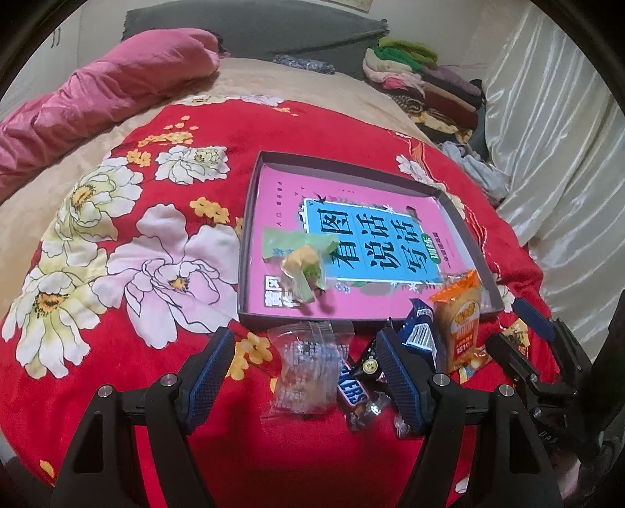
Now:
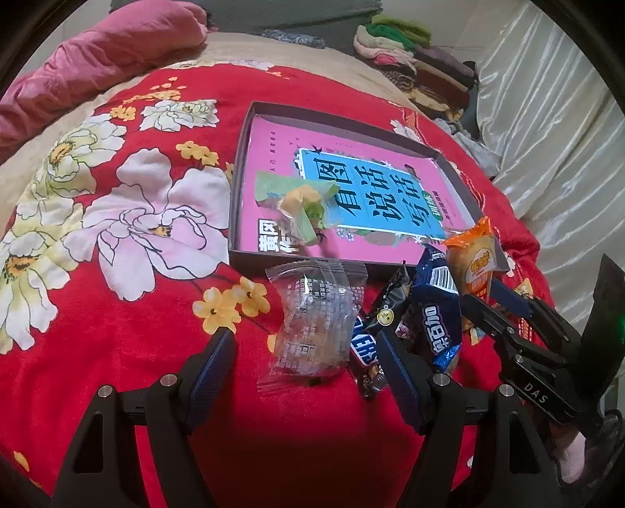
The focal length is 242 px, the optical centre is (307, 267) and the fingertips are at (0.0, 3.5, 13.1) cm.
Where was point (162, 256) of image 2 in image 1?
[182, 311]
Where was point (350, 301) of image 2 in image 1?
[335, 357]
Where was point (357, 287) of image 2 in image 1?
[343, 344]
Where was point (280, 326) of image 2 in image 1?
[279, 375]
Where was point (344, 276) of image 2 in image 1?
[332, 336]
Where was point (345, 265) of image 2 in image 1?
[334, 326]
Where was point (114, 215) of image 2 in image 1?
[136, 265]
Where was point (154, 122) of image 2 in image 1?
[168, 172]
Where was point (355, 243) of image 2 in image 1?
[351, 296]
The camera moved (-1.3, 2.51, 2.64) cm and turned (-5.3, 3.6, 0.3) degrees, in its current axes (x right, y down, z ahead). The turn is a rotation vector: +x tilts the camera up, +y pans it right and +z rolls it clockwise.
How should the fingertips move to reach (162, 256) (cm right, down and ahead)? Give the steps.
Same point in image 1: (182, 311)
Lens distortion: too large to triangulate
Depth ~ 12.8 cm
Right of the camera ~ -8.9 cm
Down from the camera ~ -0.7 cm
From the fingertips = (right, down, depth) - fingertips = (-8.9, -0.7, 12.8) - (0.0, 3.5, 13.1) = (-8.9, -4.2, -0.3) cm
Between the fingers? no
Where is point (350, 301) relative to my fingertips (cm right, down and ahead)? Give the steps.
Same point in image 1: (335, 357)
Lens distortion: small
Without the rotation = (335, 357) rotated by (5.3, -3.6, -0.3) degrees = (319, 332)
Disparity in x = 319 - 350 = -31 px
Pixels from centre = 319 - 307 = 12 px
Depth = (focal length * move right - pixels from centre * move ahead) / disparity = (242 * (-1.3) - 12 * 2.64) / (-31) = (-314.6 - 31.68) / (-31) = -346.28 / (-31) = 11.2 cm
Right of the camera = (x - centre x) * depth / focal length = (350 - 307) * 11.2 / 242 = 2.0 cm
Down from the camera = (y - centre y) * depth / focal length = (301 - 267) * 11.2 / 242 = 1.6 cm
From the fingertips = (right, down, depth) - fingertips = (2.0, 1.6, 11.2) - (0.0, 3.5, 13.1) = (2.0, -1.9, -1.9) cm
Between the fingers? no
